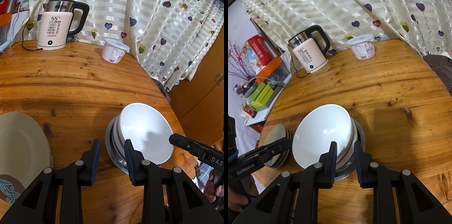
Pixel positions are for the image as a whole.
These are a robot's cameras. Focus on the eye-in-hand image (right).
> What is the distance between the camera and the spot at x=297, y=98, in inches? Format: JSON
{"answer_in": 17.2}
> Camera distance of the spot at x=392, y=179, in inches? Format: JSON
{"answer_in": 2.4}
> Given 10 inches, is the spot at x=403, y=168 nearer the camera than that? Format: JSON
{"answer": true}
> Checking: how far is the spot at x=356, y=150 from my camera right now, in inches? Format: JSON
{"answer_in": 4.0}
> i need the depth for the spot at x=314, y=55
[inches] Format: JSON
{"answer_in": 18.9}
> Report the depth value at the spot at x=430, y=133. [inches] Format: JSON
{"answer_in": 5.4}
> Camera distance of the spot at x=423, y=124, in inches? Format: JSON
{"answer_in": 6.2}
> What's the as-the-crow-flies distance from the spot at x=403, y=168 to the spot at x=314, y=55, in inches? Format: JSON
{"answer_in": 22.5}
